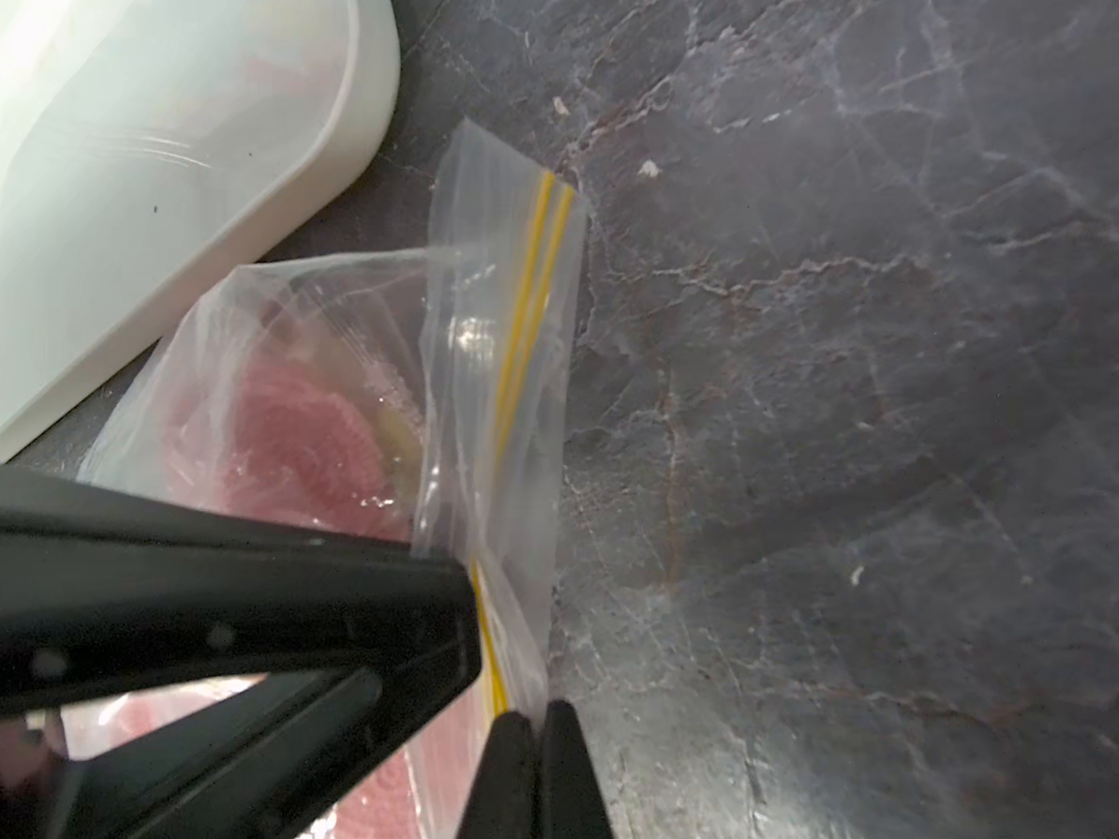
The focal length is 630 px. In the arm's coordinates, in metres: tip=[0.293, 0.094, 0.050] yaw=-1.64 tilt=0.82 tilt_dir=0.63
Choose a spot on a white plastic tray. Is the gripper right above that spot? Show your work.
White plastic tray: at (157, 109)
Going straight down, the gripper lands at: (647, 688)
Error right in the image ~ -0.212 m
Error up in the image ~ 0.185 m
Image right, in the arm's axes = (cos(yaw), sin(yaw)) = (cos(-1.64), sin(-1.64)) = (-0.069, -0.998)
Image up, in the arm's axes = (-sin(yaw), cos(yaw)) = (0.998, -0.069)
Move = error right * image right + error up * image up = -0.212 * (-0.069, -0.998) + 0.185 * (0.998, -0.069) = (0.199, 0.199) m
Goal = tip + move = (0.293, 0.094) + (0.199, 0.199) = (0.492, 0.293) m
Distance to move = sqrt(0.199**2 + 0.199**2) = 0.281 m
Lined up (within 0.02 m)? 0.281 >= 0.02, so no
